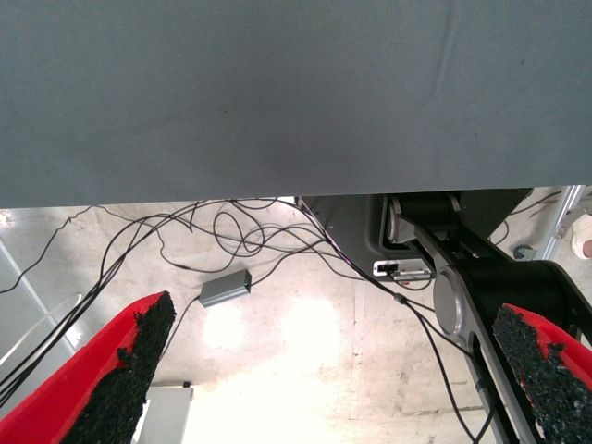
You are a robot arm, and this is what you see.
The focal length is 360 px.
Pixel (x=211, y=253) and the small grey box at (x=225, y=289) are 15 centimeters apart.
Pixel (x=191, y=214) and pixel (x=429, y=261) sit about 87 centimeters from each other.
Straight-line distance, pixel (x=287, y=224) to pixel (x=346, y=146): 112 centimeters.
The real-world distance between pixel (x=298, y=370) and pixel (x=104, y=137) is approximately 187 centimeters.
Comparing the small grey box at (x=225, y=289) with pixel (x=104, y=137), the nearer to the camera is pixel (x=104, y=137).
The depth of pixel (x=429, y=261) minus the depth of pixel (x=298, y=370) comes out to -115 centimeters.
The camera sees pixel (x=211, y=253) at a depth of 141 centimeters.
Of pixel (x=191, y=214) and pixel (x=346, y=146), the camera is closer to pixel (x=346, y=146).
